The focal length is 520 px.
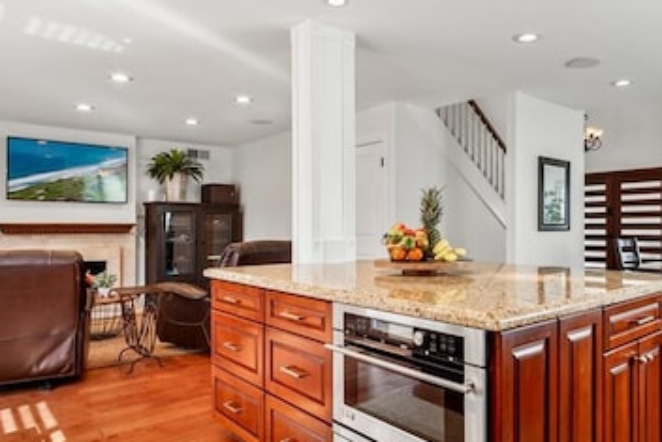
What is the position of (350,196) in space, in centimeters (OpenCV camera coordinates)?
(15, -17, 350)

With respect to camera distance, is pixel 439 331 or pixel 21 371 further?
pixel 21 371

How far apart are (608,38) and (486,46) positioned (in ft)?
2.74

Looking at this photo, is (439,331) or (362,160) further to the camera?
(362,160)

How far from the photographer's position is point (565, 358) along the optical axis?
157 cm

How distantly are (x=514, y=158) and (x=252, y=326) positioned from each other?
3.43m

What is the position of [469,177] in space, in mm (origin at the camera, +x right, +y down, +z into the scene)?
(1593, -495, 5802)

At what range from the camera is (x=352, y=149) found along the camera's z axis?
352 centimetres

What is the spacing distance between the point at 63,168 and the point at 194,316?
143 inches

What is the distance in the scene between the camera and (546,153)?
5.27 m

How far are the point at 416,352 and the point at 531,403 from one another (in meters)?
0.36

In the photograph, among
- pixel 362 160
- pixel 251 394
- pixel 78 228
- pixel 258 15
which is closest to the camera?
pixel 251 394

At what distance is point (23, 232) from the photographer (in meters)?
6.83

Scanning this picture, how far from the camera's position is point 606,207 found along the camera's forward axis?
748 cm

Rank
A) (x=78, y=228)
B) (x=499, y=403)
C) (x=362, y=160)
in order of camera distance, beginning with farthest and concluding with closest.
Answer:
(x=78, y=228)
(x=362, y=160)
(x=499, y=403)

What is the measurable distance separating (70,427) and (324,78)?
8.23 ft

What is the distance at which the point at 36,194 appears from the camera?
6987 millimetres

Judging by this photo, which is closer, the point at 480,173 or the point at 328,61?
the point at 328,61

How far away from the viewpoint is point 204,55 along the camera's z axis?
3999 millimetres

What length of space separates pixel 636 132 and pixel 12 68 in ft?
25.1

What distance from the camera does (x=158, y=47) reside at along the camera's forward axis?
385cm

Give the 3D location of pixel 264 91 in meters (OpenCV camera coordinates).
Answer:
(-0.60, -1.23, 5.01)

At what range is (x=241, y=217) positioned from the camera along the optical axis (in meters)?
8.19
